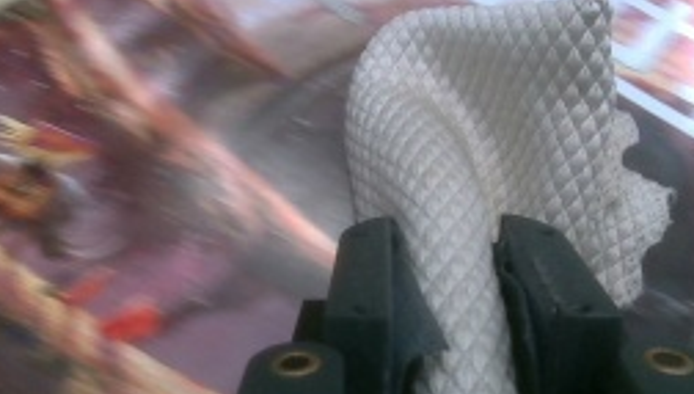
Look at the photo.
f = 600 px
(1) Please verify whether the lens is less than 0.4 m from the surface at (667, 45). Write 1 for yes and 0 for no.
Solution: 1
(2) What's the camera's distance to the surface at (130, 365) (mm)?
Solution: 110 mm
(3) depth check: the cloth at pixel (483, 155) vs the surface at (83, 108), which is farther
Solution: The surface at (83, 108)
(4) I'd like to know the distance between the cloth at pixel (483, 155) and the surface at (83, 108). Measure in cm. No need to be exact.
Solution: 9 cm
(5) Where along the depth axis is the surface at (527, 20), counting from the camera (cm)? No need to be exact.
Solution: 9 cm
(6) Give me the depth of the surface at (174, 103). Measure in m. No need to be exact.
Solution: 0.14 m
